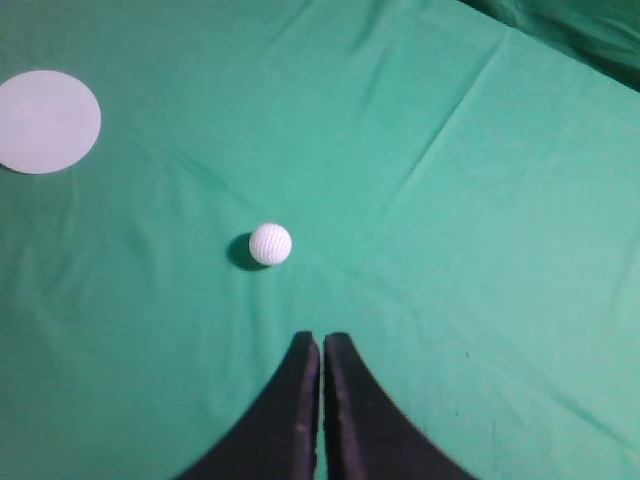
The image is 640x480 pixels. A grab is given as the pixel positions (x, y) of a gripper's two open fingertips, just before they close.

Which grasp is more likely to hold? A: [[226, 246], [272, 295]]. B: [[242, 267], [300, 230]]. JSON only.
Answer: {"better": "B", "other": "slips"}

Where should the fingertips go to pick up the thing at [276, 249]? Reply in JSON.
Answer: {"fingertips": [[243, 260], [301, 240]]}

